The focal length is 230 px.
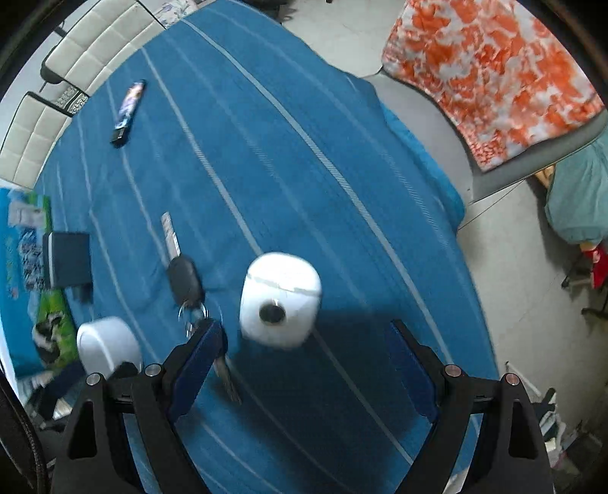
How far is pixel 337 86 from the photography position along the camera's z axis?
0.147 meters

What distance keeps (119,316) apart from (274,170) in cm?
19.7

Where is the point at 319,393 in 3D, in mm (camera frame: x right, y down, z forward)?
(13, 101, 153)

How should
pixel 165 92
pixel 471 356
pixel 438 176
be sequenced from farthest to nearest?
pixel 438 176 → pixel 165 92 → pixel 471 356

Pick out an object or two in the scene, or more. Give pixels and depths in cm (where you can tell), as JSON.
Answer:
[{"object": "white earbud-style case", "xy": [280, 300], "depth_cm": 13.3}, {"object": "orange-and-white fabric", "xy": [490, 72]}, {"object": "padded white headboard", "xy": [76, 72]}]

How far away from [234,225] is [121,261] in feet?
0.402

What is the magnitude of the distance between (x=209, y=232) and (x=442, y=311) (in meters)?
0.175

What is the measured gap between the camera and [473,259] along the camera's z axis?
77.2cm

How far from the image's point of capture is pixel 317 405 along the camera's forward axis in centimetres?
15.4

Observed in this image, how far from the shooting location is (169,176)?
16.3cm

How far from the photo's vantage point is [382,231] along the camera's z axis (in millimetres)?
146

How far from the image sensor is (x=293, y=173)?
0.497 ft

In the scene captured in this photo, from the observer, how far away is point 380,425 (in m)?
0.148

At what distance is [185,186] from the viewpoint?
16.1 cm

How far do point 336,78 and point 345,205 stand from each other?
0.111 metres

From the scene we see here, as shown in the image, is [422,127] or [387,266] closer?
[387,266]

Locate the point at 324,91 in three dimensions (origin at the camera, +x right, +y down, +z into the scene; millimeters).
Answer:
(18, -128, 148)
